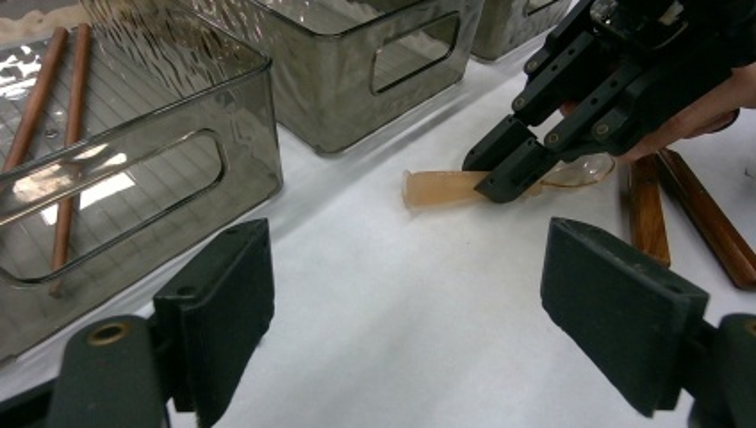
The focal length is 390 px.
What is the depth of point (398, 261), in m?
0.195
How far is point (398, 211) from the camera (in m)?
0.217
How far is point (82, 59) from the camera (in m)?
0.272
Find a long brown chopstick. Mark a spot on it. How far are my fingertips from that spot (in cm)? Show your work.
Where the fingertips would meet: pixel (410, 240), depth ≈ 11.4 cm
Long brown chopstick: pixel (731, 248), depth ≈ 20.2 cm
Forward = object depth − fingertip depth = 20.2 − 11.4 = 8.8 cm
Right of the fingertips ≈ 17.7 cm
Down from the fingertips ≈ 1.1 cm
Distance = √(forward² + right² + down²) = √(8.8² + 17.7² + 1.1²) = 19.8 cm
